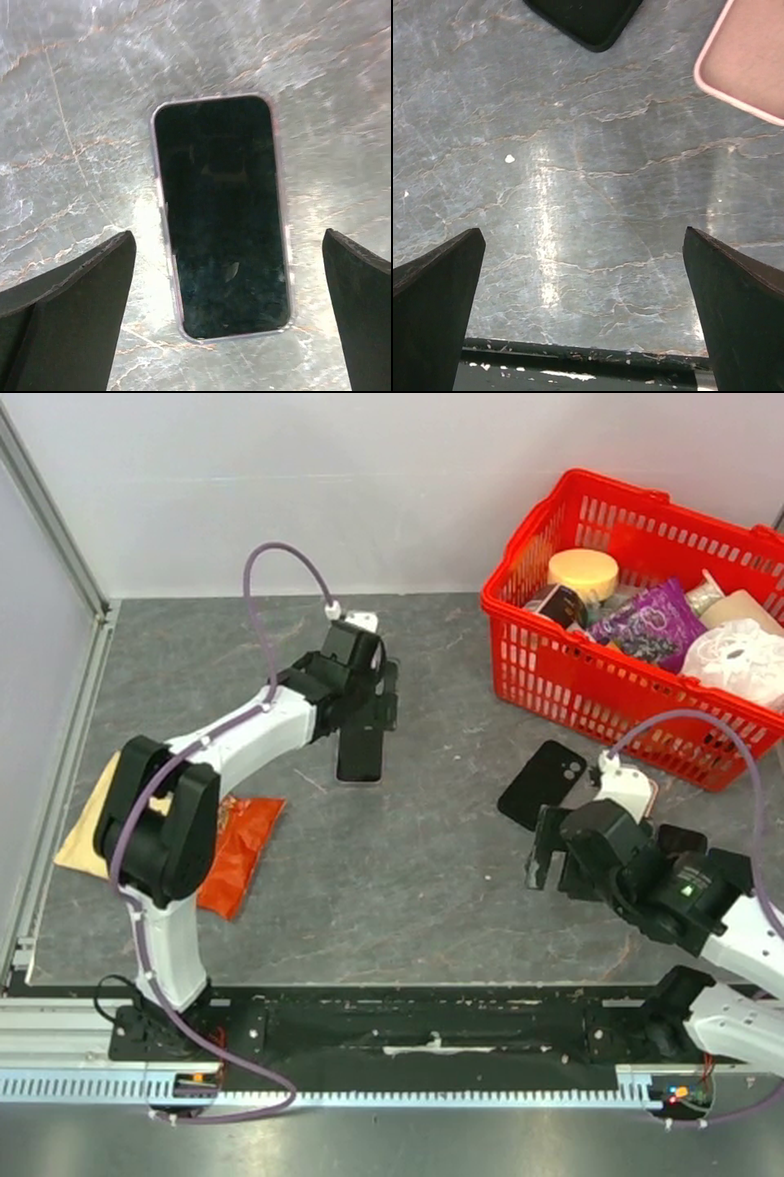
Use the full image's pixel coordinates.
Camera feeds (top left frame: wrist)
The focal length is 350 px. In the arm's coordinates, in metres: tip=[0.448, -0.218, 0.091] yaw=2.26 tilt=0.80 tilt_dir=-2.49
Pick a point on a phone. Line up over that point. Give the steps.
Phone: pixel (221, 216)
Spot straight below the gripper: (226, 218)
Error right in the image ≈ -0.003 m
Error up in the image ≈ 0.001 m
Image right, in the arm's axes = (cos(yaw), sin(yaw)) = (cos(2.26), sin(2.26)) = (-0.636, 0.772)
Image up, in the arm's axes = (-sin(yaw), cos(yaw)) = (-0.772, -0.636)
Move = error right * image right + error up * image up = -0.003 * (-0.636, 0.772) + 0.001 * (-0.772, -0.636) = (0.001, -0.003) m
New position = tip + move = (0.448, -0.218) + (0.001, -0.003) = (0.449, -0.221) m
Length of the move = sqrt(0.001^2 + (-0.003)^2) = 0.003 m
Lined up before moving (within 0.02 m)? 0.003 < 0.02, so yes
